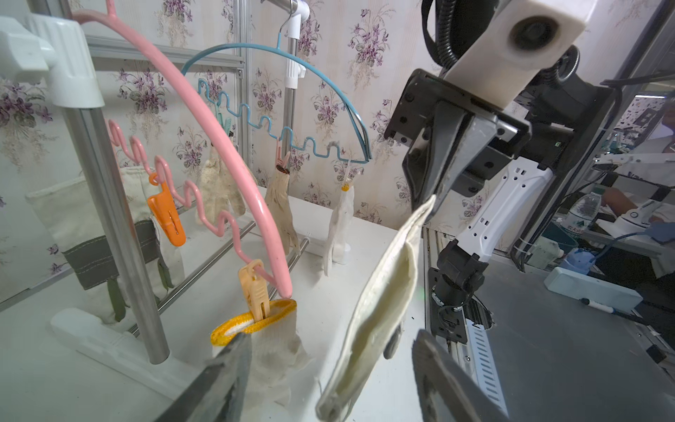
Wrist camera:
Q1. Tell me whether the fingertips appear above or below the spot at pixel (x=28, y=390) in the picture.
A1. above

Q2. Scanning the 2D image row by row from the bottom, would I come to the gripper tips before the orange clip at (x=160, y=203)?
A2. yes

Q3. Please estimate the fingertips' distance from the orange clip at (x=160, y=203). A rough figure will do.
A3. 24 cm

